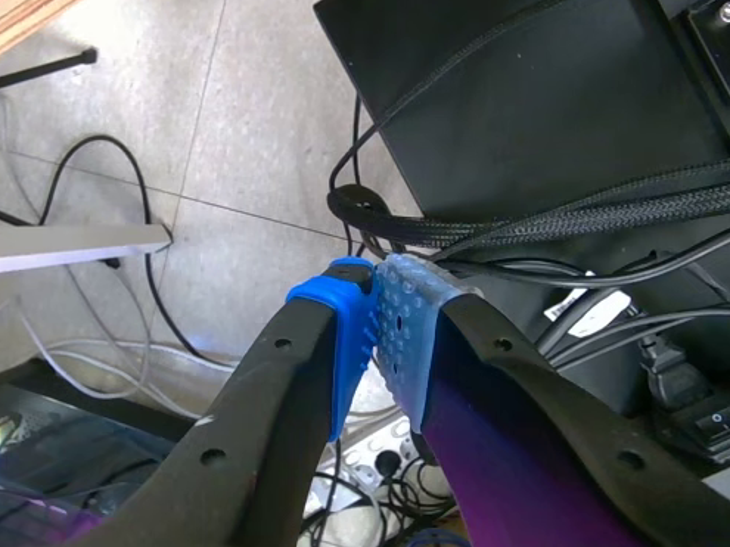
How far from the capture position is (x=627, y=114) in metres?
0.314

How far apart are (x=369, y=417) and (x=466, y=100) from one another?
2.094ft

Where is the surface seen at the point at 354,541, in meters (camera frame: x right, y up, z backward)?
(-0.016, -0.401, -0.873)

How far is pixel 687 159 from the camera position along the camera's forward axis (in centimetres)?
31.5

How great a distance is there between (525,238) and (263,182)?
628 millimetres

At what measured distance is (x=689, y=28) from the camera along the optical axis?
0.978 feet

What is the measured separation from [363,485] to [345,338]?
2.643 ft

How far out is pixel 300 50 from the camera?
2.777 ft

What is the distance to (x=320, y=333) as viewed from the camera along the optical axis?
9.2 centimetres

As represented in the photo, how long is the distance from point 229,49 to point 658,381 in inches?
30.03

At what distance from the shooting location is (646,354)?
1.021 feet

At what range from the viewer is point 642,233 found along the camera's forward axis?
31.1 cm

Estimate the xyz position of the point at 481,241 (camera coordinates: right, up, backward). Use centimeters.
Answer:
(6.1, 1.7, -31.2)

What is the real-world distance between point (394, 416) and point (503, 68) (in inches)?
24.16

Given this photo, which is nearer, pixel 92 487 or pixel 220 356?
pixel 92 487

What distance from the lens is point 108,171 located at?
0.897m

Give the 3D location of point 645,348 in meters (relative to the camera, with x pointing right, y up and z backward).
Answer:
(0.146, -0.039, -0.311)

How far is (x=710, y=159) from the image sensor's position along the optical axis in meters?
0.314

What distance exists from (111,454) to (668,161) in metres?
0.800

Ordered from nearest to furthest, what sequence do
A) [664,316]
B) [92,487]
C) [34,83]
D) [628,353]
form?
[664,316], [628,353], [92,487], [34,83]

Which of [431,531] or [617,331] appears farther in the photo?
[431,531]

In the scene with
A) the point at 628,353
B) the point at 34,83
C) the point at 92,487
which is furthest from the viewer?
the point at 34,83

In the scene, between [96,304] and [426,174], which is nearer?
[426,174]
